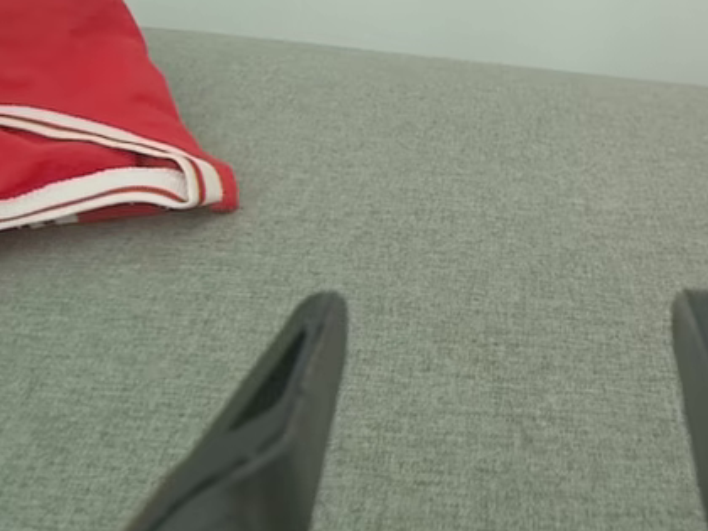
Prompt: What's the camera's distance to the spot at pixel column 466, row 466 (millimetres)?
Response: 200

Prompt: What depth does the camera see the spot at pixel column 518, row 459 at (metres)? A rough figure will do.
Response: 0.20

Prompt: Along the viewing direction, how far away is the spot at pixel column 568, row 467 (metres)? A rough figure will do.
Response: 0.20

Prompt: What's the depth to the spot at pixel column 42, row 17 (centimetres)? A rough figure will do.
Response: 32

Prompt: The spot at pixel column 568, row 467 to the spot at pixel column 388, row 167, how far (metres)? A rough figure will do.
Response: 0.14

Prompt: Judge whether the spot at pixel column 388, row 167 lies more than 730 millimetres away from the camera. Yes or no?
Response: No

